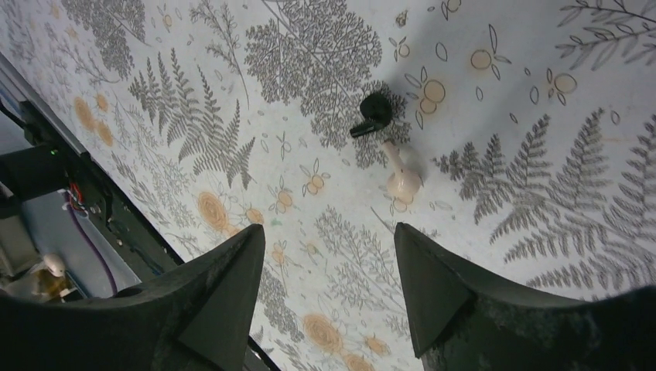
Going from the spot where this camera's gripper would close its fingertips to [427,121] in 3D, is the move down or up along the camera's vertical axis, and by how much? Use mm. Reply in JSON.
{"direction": "up", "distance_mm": 52}

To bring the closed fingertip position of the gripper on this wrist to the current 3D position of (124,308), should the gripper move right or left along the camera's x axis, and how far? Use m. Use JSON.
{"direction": "left", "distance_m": 0.032}

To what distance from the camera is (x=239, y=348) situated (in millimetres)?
108

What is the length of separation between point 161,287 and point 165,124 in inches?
10.18

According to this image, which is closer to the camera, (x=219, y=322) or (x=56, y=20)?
(x=219, y=322)

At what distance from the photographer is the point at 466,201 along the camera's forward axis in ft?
0.57

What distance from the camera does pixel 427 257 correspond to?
0.329 feet

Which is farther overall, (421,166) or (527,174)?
(421,166)

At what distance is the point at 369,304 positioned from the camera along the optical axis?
243 mm

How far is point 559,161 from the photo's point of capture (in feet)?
0.47

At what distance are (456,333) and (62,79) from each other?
1.558 feet

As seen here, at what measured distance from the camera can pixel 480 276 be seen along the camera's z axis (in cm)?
8.5

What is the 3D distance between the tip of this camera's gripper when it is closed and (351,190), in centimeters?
6.6

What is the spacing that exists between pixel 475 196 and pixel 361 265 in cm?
9.5

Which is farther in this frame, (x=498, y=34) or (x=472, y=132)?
(x=472, y=132)

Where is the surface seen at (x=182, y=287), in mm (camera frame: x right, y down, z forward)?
(-34, 23, 76)

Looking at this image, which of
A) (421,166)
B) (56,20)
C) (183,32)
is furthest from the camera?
(56,20)

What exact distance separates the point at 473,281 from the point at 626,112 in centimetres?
10.3

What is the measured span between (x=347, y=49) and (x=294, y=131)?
0.210ft

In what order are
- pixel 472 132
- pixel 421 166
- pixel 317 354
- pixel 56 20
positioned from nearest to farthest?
pixel 472 132 → pixel 421 166 → pixel 317 354 → pixel 56 20

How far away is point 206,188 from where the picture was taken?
300 mm

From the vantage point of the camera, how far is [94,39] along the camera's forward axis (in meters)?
0.31

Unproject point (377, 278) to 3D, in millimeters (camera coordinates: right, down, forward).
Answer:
(31, 61, 229)

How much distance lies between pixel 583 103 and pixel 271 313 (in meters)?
0.29

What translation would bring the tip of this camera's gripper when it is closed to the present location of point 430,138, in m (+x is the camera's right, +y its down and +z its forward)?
(0.051, -0.044, 0.021)

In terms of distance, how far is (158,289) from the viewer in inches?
2.98

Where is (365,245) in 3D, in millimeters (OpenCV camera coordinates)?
(23, 37, 223)
